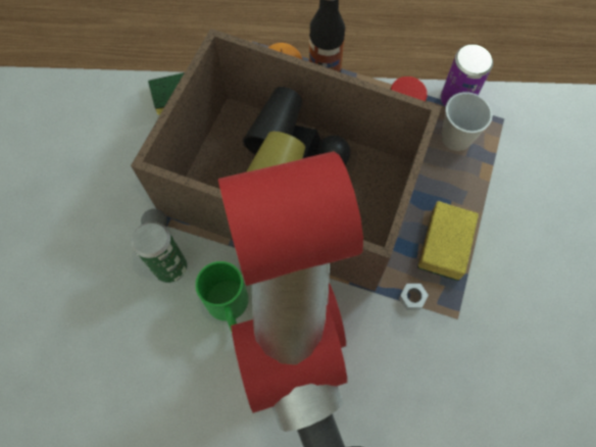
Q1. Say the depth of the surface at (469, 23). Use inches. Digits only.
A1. 78.3

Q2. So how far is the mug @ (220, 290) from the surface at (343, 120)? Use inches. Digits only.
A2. 13.7

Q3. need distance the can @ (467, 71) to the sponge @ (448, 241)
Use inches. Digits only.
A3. 11.4

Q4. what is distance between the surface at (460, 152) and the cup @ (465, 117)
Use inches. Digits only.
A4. 2.5

